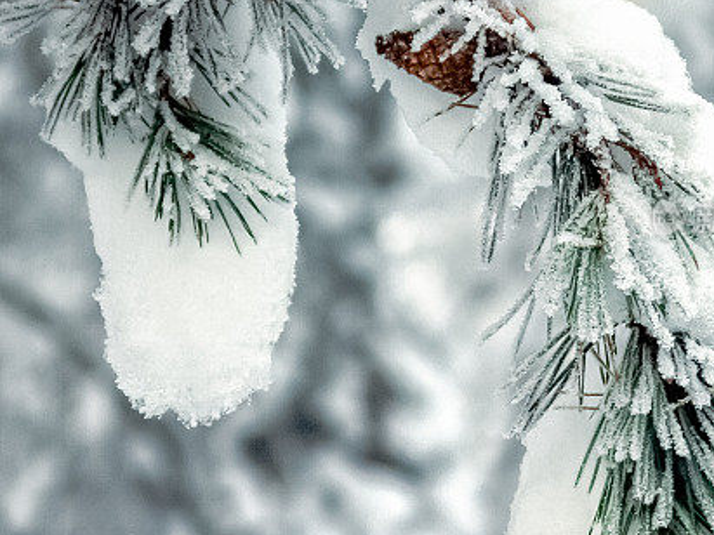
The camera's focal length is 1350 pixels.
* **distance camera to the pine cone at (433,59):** 0.52 m
